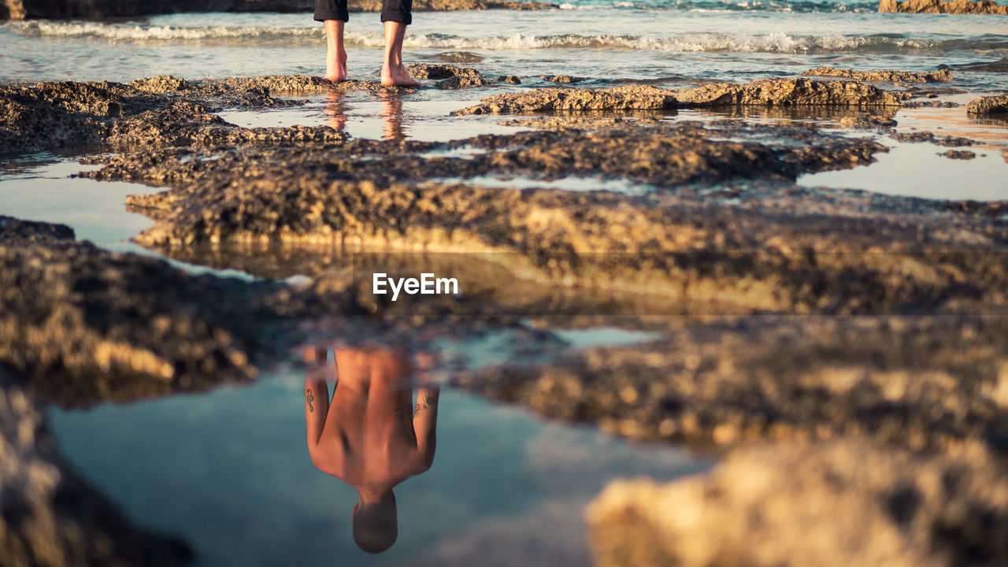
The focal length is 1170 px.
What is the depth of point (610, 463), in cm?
172.5
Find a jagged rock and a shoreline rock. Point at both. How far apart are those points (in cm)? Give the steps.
Jagged rock: at (791, 94), depth ≈ 408.6 cm
Shoreline rock: at (690, 97), depth ≈ 409.7 cm
Gap across the image ≈ 35.1 cm
Depth gap = 409.7 - 408.6 = 1.1 cm
Total distance = √(gap across the image² + depth gap²) = √(35.1² + 1.1²) = 35.1 cm
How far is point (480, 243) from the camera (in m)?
2.347
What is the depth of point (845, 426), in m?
1.725
